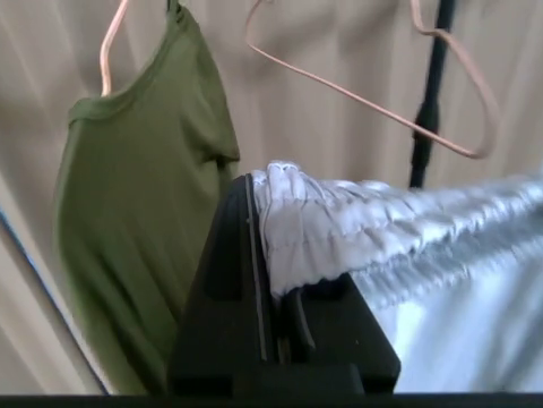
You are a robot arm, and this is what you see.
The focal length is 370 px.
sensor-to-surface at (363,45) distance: 29.4 inches.
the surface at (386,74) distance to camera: 31.2 inches.
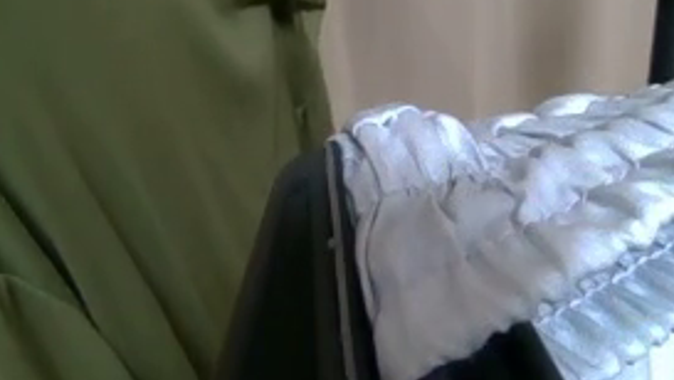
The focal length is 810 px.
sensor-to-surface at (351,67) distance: 32.4 inches.
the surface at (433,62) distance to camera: 33.5 inches.
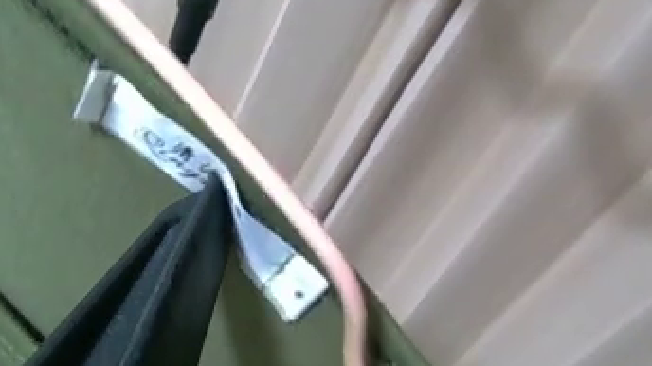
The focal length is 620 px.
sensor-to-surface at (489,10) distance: 25.1 inches.
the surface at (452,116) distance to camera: 28.1 inches.
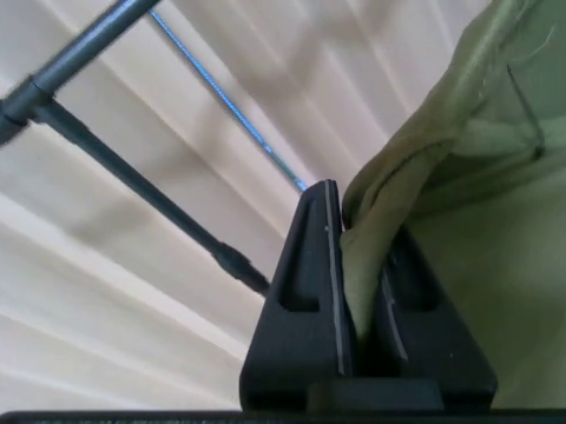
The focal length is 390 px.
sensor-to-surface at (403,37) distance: 26.8 inches.
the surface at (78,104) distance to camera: 24.9 inches.
